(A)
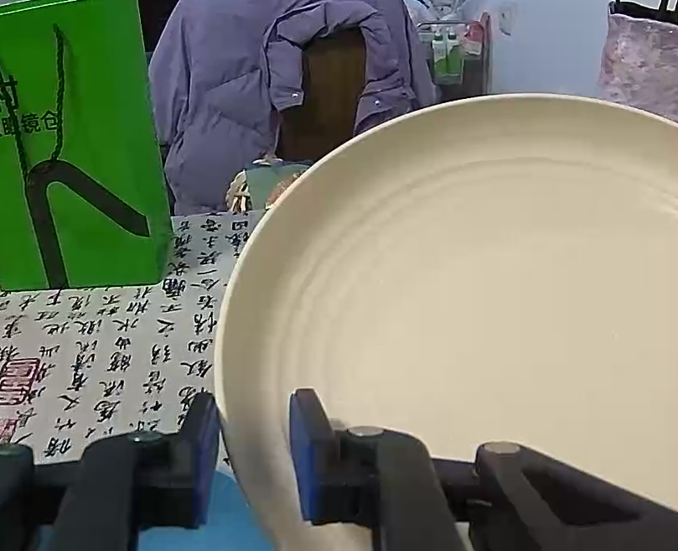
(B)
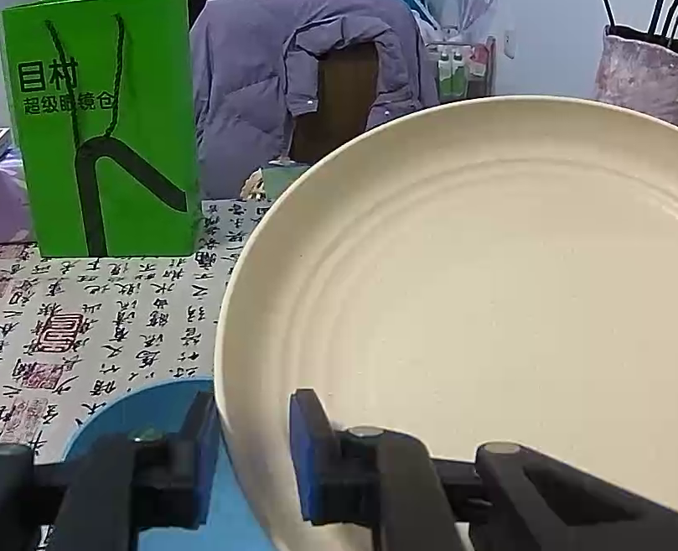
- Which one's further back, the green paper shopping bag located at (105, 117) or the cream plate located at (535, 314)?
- the green paper shopping bag
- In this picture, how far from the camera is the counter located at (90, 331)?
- around 20.7 in
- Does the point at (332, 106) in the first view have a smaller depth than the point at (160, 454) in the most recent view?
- no
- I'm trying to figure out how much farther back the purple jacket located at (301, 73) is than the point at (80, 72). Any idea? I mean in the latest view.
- around 26.9 in
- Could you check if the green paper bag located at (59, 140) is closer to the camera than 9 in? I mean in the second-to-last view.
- no
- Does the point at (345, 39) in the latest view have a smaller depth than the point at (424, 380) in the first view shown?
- no
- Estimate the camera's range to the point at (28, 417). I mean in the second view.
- around 16.9 in
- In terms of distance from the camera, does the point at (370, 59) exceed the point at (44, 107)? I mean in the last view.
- yes
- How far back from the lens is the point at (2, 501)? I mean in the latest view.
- around 2.8 in
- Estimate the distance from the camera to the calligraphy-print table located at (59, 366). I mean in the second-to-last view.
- around 18.8 in
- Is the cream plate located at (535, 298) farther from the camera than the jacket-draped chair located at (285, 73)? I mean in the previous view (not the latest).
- no
